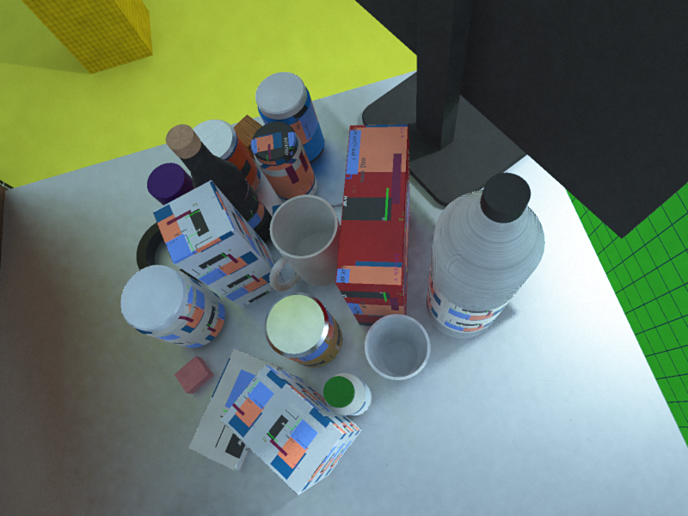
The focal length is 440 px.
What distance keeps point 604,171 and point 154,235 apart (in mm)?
584

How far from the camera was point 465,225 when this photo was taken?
13.01 inches

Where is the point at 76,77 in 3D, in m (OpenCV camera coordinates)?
(-1.148, -0.775, 1.909)

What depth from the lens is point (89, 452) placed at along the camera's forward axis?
58.8cm

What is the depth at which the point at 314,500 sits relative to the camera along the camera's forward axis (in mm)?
529

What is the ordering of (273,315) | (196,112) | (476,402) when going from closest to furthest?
(273,315)
(476,402)
(196,112)

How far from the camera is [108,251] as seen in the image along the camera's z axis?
2.260 ft

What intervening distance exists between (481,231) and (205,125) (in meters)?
0.436

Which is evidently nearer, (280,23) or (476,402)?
(476,402)

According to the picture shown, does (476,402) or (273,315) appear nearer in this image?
(273,315)

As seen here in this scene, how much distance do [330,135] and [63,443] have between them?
0.578m

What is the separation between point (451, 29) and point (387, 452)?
1.565 ft

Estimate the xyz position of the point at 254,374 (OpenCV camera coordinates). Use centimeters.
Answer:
(-11.4, 14.9, 56.9)

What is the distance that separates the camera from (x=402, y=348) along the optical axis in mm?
570

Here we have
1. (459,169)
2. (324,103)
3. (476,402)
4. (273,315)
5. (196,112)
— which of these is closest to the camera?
(273,315)

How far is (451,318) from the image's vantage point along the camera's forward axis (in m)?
0.481

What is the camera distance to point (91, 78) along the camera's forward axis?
1894 mm

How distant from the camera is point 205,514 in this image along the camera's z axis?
0.542 meters

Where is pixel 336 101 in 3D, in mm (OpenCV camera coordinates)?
(-12, -255, 722)

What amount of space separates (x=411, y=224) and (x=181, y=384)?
1.243 ft

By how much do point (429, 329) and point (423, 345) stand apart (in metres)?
0.080

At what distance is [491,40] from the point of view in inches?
17.73
